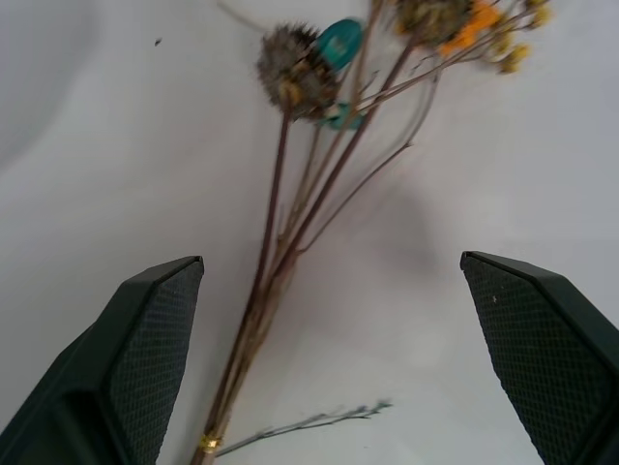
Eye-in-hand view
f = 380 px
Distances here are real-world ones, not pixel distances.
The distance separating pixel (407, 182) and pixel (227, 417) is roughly nine centimetres.
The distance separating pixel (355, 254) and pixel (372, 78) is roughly six centimetres.
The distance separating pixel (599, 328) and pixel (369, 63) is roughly eleven centimetres.
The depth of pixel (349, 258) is twelve centimetres.
